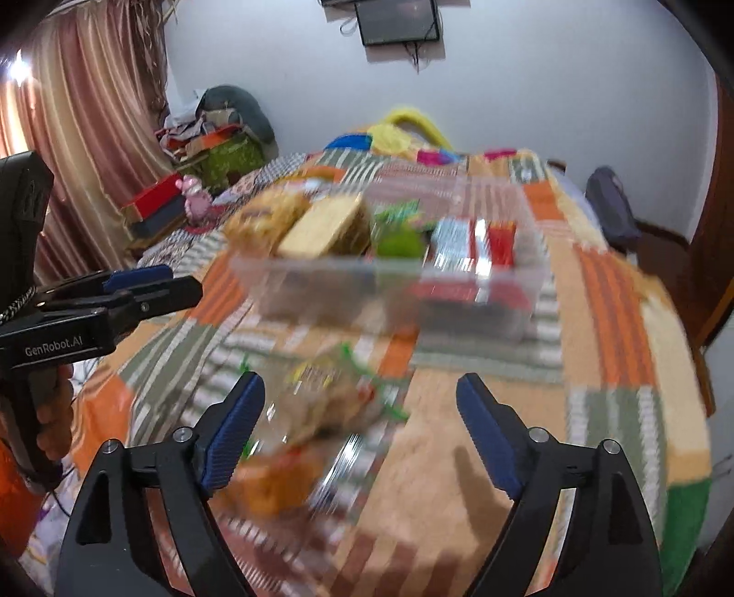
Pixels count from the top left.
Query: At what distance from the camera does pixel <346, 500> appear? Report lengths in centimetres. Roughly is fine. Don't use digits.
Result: fourteen centimetres
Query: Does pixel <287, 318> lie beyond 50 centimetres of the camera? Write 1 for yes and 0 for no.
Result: 0
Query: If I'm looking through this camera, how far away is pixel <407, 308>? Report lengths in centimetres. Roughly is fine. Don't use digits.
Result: twenty centimetres
